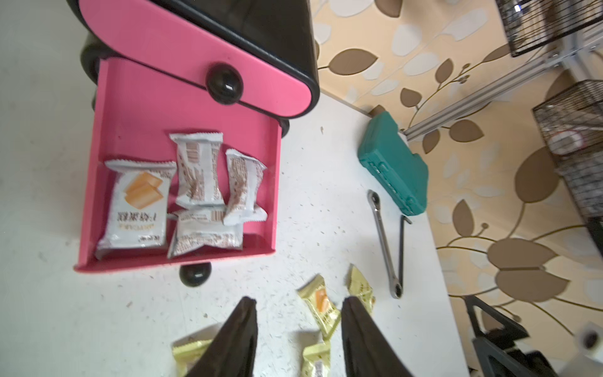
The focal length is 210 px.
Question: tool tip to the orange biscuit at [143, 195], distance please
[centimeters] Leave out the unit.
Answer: 18.4

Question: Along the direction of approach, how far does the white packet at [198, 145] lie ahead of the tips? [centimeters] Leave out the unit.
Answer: 15.8

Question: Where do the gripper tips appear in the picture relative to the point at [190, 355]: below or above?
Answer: above

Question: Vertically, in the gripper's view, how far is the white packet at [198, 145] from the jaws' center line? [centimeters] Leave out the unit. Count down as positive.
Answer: -2.4

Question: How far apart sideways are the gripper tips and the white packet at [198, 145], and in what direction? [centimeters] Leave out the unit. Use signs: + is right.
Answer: -11.0

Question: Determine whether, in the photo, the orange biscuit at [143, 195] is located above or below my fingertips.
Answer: above

